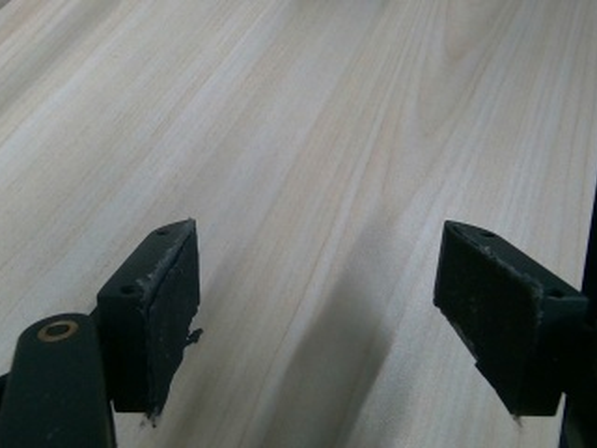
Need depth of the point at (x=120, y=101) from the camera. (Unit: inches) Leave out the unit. 5.4
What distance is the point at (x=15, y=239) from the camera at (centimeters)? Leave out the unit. 11.3
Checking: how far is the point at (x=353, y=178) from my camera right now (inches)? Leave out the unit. 5.6
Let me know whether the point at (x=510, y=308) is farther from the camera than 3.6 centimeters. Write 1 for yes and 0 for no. 1
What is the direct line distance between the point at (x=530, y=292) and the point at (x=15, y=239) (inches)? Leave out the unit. 5.1
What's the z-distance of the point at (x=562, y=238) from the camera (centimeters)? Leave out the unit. 14.8
